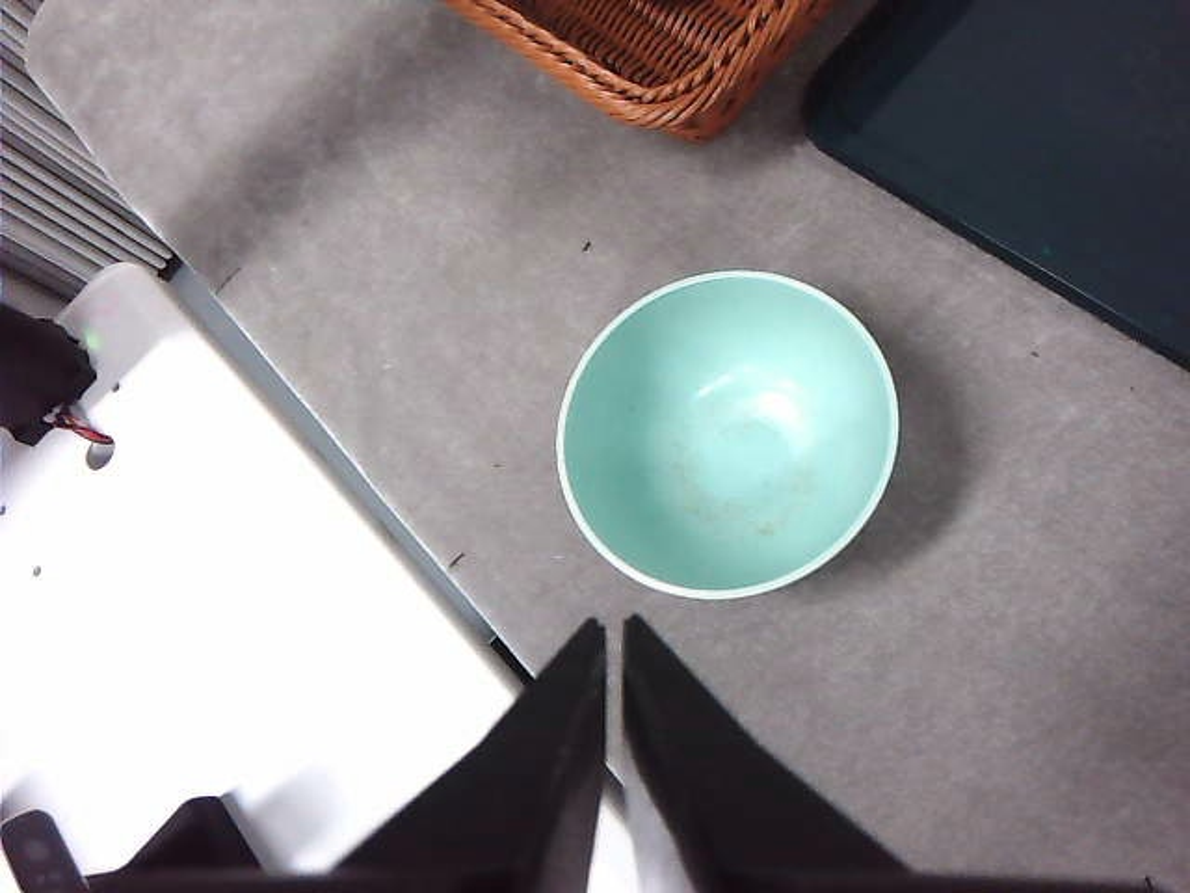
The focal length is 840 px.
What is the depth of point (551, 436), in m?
0.375
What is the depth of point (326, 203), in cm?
46.2
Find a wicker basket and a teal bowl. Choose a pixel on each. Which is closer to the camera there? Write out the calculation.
Wicker basket: at (679, 54), depth ≈ 40.5 cm
Teal bowl: at (729, 417), depth ≈ 34.8 cm
Comparison: 34.8 < 40.5
Answer: teal bowl
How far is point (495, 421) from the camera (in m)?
0.386
